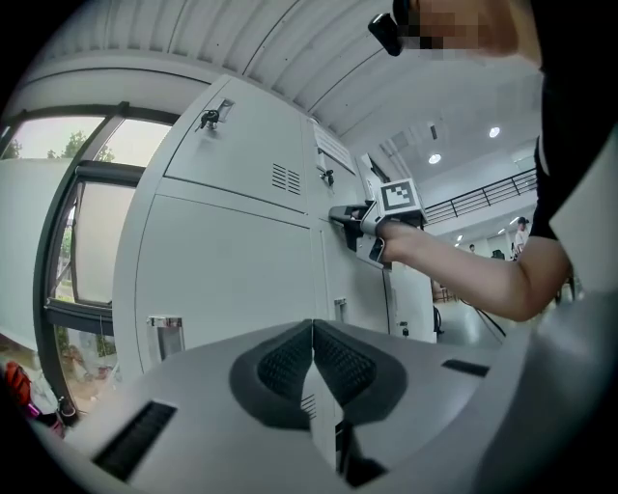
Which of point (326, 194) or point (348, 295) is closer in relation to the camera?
point (348, 295)

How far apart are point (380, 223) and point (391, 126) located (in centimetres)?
164.1

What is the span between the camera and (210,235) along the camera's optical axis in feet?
0.559

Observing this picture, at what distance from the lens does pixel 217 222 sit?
18.0cm

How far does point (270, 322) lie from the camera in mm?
192

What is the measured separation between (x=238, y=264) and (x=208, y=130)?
0.837 feet

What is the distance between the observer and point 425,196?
14.807ft

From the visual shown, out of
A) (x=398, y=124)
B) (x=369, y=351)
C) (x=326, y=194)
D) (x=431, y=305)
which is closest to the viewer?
(x=369, y=351)

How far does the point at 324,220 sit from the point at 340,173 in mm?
241

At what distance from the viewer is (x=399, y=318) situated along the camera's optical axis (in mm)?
478

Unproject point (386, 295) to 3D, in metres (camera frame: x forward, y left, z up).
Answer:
(0.446, -0.260, -0.162)

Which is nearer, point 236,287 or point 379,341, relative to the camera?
point 379,341

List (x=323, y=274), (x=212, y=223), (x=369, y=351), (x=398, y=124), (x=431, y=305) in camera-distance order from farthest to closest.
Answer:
1. (x=398, y=124)
2. (x=431, y=305)
3. (x=323, y=274)
4. (x=212, y=223)
5. (x=369, y=351)

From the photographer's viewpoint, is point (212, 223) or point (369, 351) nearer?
point (369, 351)

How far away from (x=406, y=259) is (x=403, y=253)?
1.2 centimetres

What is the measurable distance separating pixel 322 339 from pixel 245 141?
34.7 cm

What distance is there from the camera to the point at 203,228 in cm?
16.5

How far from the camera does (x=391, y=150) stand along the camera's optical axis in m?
3.616

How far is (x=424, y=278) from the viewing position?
868mm

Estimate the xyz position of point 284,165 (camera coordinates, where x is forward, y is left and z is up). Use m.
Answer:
(0.295, 0.056, 0.183)

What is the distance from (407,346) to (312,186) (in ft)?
1.134

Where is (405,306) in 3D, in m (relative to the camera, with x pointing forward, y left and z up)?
(0.552, -0.421, -0.258)

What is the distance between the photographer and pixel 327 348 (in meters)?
0.086
